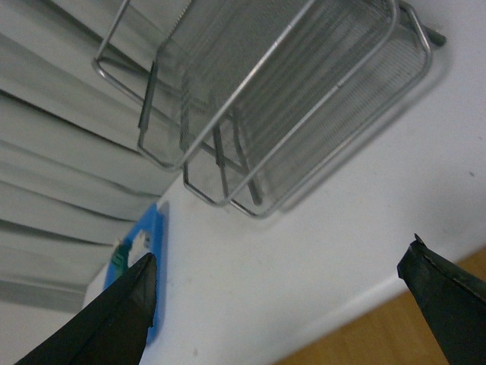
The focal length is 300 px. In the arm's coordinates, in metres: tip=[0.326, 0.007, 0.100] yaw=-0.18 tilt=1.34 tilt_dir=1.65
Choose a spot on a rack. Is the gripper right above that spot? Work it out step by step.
Rack: at (272, 99)
Where the gripper would land: (468, 350)
Gap right in the image ≈ -0.124 m
Gap up in the image ≈ 0.396 m
Image right, in the arm's axes = (cos(yaw), sin(yaw)) = (cos(-0.18), sin(-0.18)) = (0.984, -0.179)
Image up, in the arm's axes = (-sin(yaw), cos(yaw)) = (0.179, 0.984)
Move = gap right × image right + gap up × image up = -0.124 × (0.984, -0.179) + 0.396 × (0.179, 0.984) = (-0.051, 0.412) m
Target = tip + move = (0.326, 0.007) + (-0.051, 0.412) = (0.275, 0.419) m
Length of the move = √((-0.051)² + 0.412²) = 0.415 m
Lined up (within 0.02 m)? 0.415 ≥ 0.02, so no
